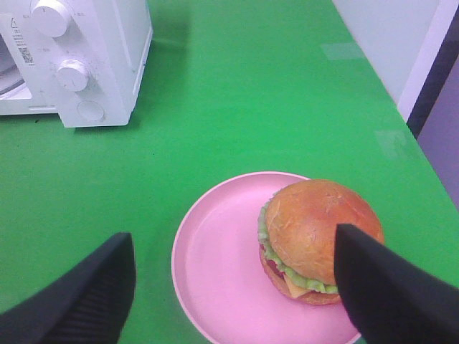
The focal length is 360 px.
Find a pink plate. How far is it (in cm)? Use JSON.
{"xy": [216, 272], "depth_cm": 38.2}
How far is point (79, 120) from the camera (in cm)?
51.0
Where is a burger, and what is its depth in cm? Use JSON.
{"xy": [319, 240], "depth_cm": 30.2}
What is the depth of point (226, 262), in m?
0.39
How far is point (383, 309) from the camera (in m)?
0.09
